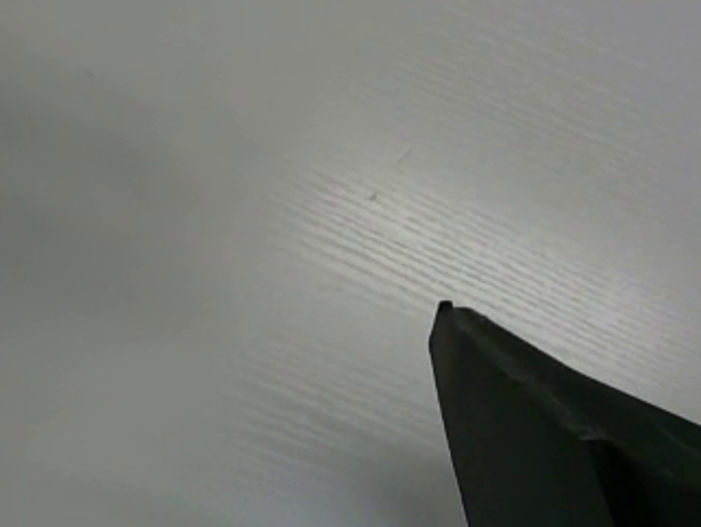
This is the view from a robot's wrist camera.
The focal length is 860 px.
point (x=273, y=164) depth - 33 cm
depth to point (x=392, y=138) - 34 cm
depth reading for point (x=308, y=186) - 33 cm
